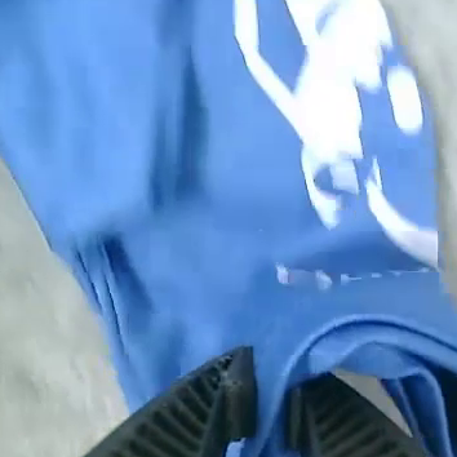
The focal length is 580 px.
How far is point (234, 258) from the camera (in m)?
0.203
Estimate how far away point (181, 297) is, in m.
0.203
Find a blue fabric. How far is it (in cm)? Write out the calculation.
Pixel: (209, 129)
Edge pixels: (86, 290), (425, 102)
Apparent size = sqrt((425 - 86)^2 + (290 - 102)^2) = 388 px
Physical size ≈ 14.0 cm
Distance from the camera = focal length * physical size / apparent size = 580 * 14.0 / 388 = 20.9 cm
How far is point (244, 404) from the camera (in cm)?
11.8
